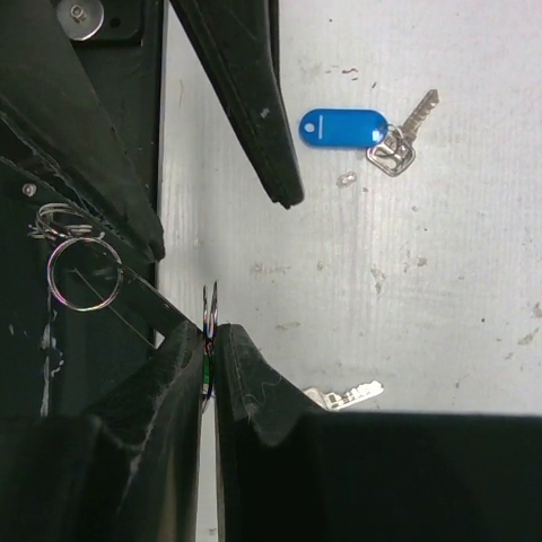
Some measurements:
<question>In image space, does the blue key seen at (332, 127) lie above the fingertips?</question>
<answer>yes</answer>
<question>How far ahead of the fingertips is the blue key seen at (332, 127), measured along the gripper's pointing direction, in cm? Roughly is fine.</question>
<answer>16</answer>
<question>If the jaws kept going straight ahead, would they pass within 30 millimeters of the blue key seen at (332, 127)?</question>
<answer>no</answer>
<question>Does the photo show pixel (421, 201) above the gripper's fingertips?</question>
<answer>yes</answer>
